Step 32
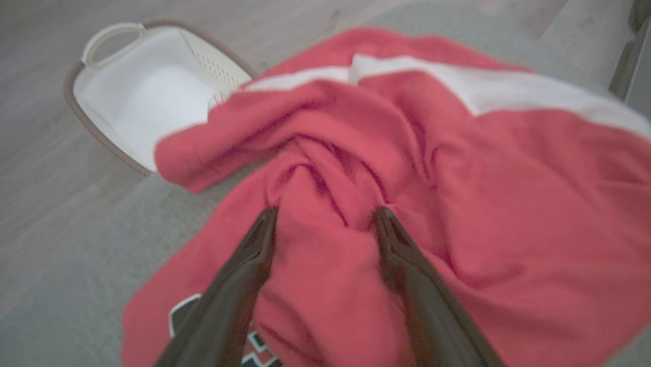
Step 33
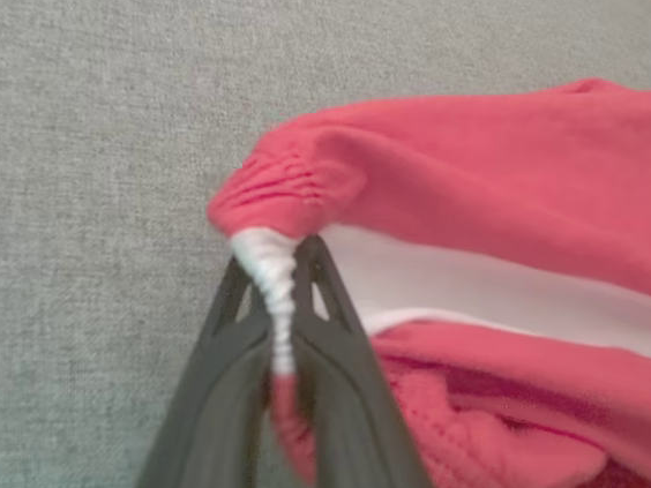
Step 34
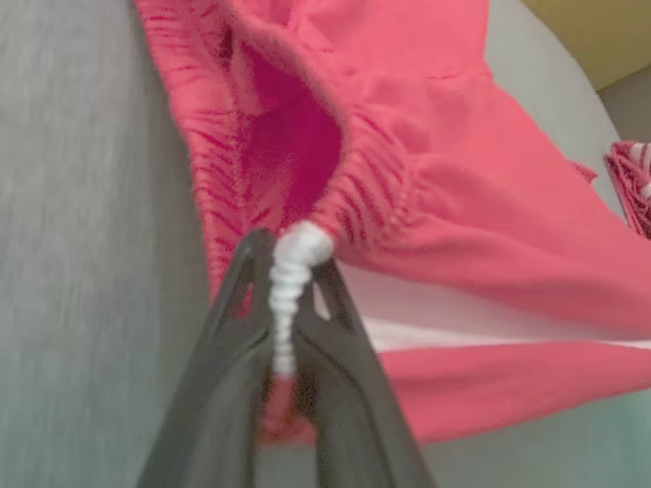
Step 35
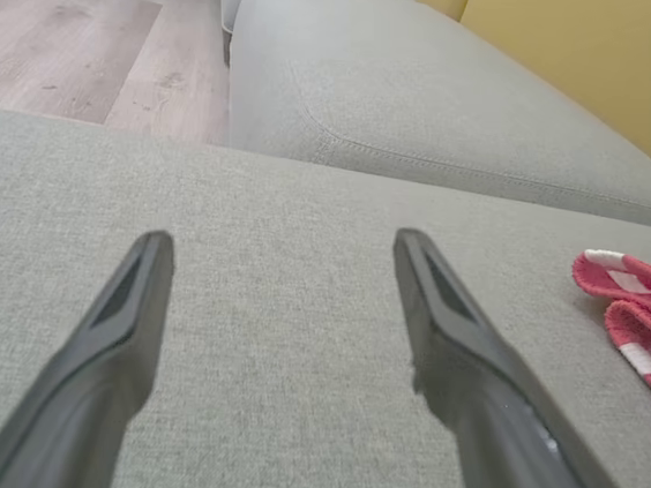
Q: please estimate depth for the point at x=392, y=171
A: approximately 596 millimetres
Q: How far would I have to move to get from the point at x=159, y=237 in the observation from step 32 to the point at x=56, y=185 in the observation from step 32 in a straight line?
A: approximately 575 millimetres
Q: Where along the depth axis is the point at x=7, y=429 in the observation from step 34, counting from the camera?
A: approximately 105 millimetres
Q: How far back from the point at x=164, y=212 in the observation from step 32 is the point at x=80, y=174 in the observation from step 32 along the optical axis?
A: approximately 355 millimetres
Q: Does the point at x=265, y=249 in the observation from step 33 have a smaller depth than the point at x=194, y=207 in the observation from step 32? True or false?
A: true
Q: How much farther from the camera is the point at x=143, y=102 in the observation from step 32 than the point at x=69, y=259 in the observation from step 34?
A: 292 millimetres
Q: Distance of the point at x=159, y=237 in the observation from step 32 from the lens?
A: approximately 120 millimetres
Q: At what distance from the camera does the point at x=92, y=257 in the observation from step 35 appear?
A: approximately 240 millimetres
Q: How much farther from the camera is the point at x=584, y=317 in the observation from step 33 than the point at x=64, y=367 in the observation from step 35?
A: 61 millimetres
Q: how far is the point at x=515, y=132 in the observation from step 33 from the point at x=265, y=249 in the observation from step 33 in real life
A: approximately 95 millimetres
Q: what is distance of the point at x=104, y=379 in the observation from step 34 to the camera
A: approximately 120 millimetres
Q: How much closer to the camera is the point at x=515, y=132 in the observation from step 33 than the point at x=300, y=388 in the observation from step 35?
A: 58 millimetres
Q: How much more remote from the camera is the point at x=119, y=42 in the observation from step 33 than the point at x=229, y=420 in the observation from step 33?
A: approximately 84 millimetres
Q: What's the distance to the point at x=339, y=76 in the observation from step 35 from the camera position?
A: approximately 693 millimetres
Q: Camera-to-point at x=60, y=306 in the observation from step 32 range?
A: approximately 106 millimetres
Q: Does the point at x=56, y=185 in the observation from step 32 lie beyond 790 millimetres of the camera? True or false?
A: false
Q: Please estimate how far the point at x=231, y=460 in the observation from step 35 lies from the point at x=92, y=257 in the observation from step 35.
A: approximately 111 millimetres
